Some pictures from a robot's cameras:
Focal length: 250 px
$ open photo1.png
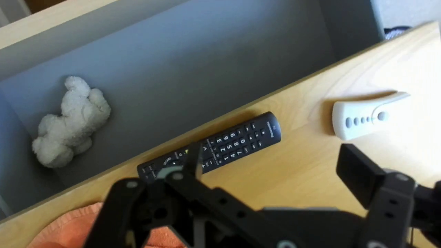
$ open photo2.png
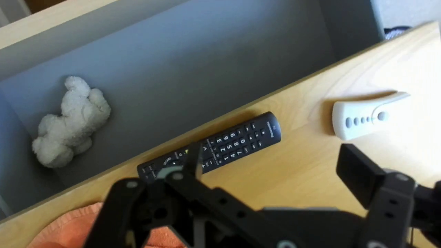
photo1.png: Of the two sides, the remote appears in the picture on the right.
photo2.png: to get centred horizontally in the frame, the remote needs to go left.
